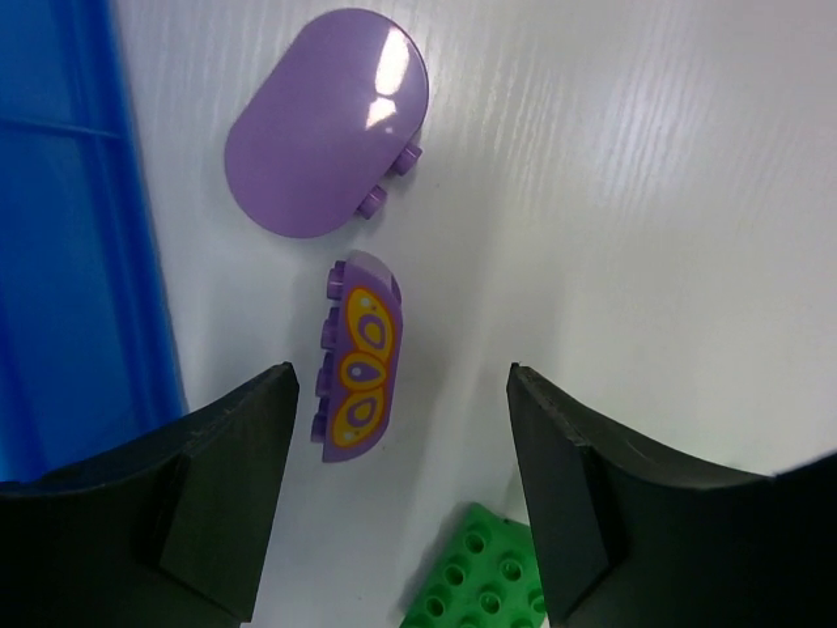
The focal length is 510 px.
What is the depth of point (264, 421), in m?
0.122
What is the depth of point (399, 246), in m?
0.173
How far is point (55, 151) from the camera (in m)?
0.126
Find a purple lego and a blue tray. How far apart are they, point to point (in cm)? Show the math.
Purple lego: at (332, 121), depth ≈ 13.3 cm
Blue tray: at (92, 280), depth ≈ 13.7 cm
Gap across the image ≈ 7.8 cm
Depth gap = 13.7 − 13.3 = 0.4 cm
Distance = √(gap across the image² + depth gap²) = √(7.8² + 0.4²) = 7.8 cm
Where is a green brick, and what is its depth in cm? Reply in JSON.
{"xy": [484, 581], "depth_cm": 19.2}
